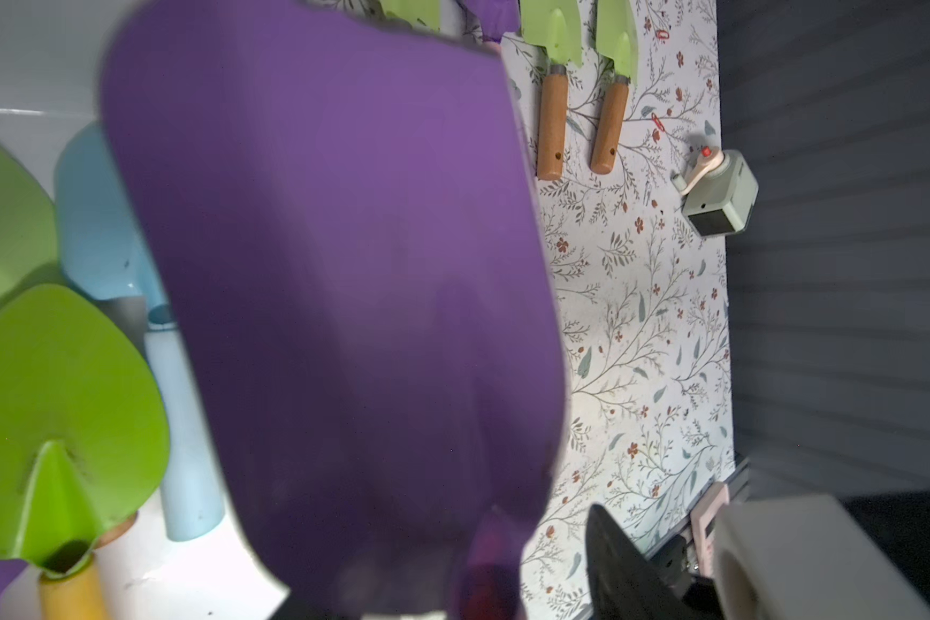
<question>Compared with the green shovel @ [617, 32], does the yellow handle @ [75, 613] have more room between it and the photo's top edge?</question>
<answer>yes</answer>
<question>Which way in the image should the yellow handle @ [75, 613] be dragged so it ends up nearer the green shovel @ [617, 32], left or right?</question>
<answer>right</answer>
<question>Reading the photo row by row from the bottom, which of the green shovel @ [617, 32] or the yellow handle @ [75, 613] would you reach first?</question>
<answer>the yellow handle</answer>
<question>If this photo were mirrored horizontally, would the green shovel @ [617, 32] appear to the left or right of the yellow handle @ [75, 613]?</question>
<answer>left</answer>
